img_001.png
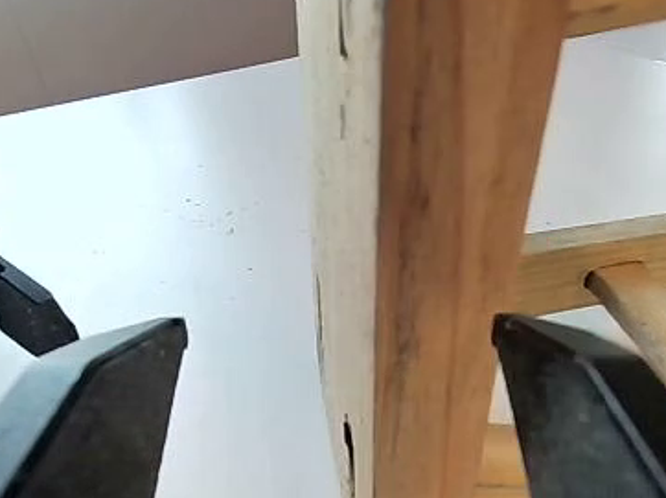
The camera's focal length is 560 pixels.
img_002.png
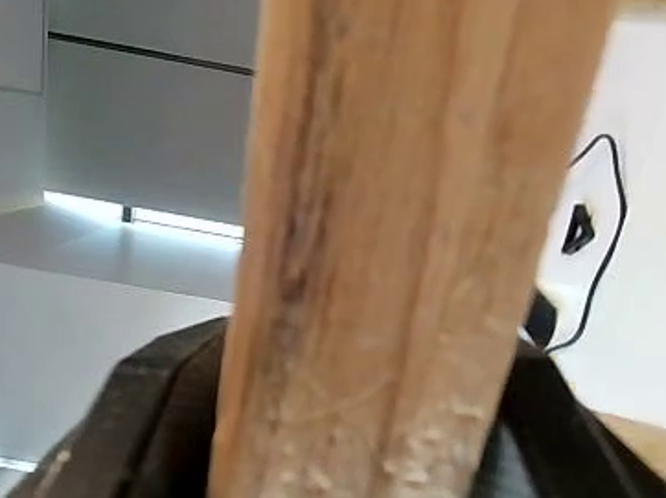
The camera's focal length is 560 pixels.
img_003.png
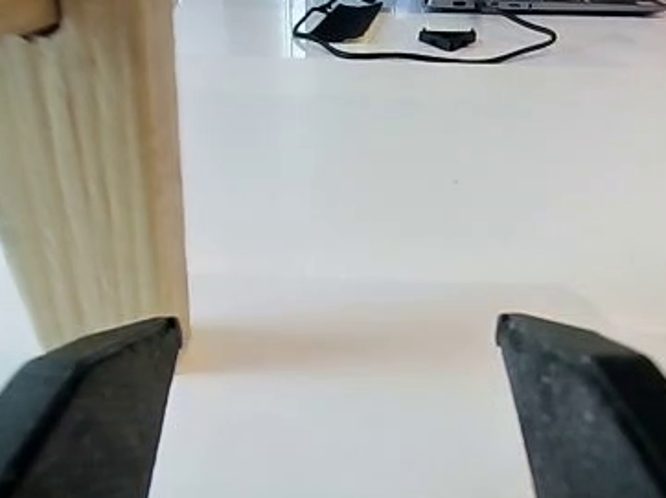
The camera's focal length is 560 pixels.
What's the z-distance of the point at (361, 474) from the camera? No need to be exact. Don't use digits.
twelve centimetres
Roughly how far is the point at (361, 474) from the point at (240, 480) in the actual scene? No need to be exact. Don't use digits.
three centimetres
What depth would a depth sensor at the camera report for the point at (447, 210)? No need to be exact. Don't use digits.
twenty-three centimetres
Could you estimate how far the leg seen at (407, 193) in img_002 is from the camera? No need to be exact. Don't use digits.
six centimetres
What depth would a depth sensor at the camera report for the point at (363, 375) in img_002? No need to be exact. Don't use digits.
six centimetres
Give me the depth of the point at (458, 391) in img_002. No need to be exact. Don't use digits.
six centimetres
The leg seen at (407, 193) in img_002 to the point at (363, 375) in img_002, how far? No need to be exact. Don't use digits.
two centimetres
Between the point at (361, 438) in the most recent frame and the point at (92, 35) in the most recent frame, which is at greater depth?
the point at (361, 438) in the most recent frame
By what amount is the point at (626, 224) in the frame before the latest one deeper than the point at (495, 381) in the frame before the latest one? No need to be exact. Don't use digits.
thirty-four centimetres
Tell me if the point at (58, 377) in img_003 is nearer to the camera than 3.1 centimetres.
no
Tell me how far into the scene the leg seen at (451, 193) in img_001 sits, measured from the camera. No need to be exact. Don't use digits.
eight centimetres
